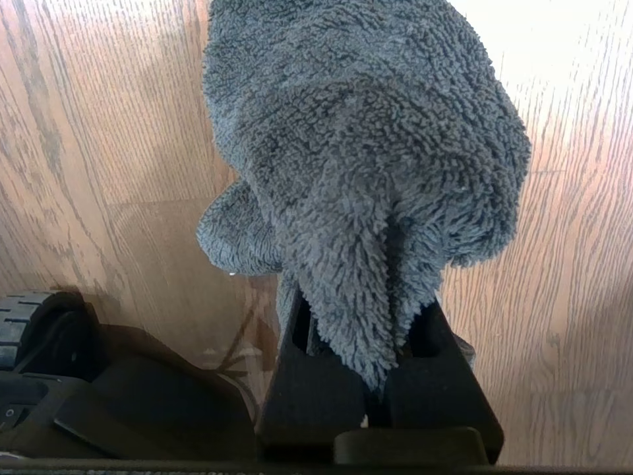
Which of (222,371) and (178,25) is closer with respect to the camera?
(178,25)

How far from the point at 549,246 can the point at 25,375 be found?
0.55 meters

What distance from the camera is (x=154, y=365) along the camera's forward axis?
0.52 meters

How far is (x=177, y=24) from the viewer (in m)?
0.40

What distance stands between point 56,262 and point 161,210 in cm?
15.7

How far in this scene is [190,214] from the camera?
1.586 ft

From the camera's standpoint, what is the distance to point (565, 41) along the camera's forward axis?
399 mm

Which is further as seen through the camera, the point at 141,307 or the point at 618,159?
the point at 141,307

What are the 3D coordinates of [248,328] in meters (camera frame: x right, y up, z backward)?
(-0.087, -0.116, -0.543)

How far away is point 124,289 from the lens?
527mm

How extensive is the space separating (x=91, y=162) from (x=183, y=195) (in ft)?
0.34

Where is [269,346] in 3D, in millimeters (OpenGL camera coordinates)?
(-62, -142, -554)

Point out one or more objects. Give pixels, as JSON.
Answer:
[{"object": "cloth", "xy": [359, 152]}]

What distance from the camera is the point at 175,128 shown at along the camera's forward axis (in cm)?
44.4

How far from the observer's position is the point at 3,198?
1.587 ft

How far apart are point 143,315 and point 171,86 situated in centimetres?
28.6

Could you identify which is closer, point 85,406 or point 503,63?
point 85,406

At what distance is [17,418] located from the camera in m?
0.33
